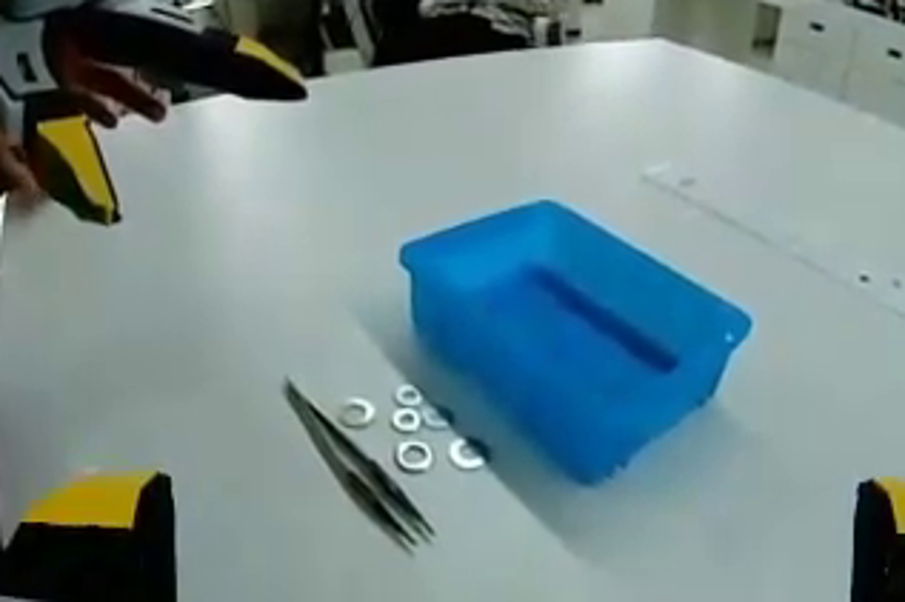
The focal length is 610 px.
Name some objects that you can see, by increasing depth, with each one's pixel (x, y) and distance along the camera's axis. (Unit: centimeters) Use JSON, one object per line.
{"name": "metal tweezers", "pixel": [366, 483], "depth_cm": 25.4}
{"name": "blue plastic bin", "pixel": [592, 346], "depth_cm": 35.4}
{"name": "white cabinet", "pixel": [815, 44], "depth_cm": 240.4}

